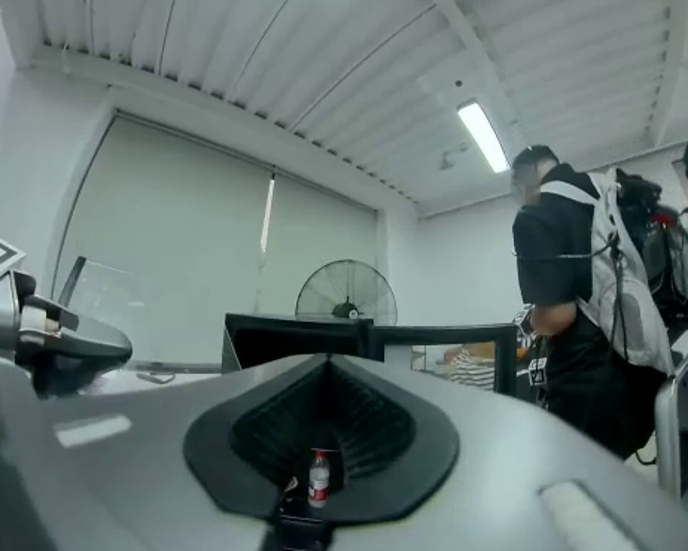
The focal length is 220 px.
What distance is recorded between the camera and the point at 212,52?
1.079 m

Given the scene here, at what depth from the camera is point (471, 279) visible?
311.0 cm

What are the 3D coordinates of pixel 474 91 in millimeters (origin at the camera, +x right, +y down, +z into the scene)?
(1163, -1542, 1420)

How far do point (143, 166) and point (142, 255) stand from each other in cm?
79.5

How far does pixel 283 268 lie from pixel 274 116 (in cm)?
157.1

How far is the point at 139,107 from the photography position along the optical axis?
1.221 metres

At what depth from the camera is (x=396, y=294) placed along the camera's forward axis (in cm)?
320.2

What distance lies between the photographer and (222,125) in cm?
165.5

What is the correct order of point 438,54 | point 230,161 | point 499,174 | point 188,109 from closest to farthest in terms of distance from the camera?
point 438,54, point 188,109, point 230,161, point 499,174

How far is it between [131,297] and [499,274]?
411.0cm

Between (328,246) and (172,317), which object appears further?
(328,246)

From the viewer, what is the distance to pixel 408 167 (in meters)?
2.650

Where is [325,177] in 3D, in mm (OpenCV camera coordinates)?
(-217, -1165, 2524)

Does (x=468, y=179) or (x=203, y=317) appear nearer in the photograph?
(x=203, y=317)

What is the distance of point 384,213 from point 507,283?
1995 millimetres

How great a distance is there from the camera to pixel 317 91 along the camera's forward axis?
1.560m

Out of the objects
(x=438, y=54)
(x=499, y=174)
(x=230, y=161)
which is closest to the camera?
(x=438, y=54)

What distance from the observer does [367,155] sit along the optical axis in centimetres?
245.8

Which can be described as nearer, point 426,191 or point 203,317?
point 203,317

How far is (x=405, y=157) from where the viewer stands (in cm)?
244.7

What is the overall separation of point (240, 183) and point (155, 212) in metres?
0.853

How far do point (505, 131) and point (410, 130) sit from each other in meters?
1.039

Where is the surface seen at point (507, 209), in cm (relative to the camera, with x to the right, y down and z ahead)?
(236.8, -89.0, 278.3)
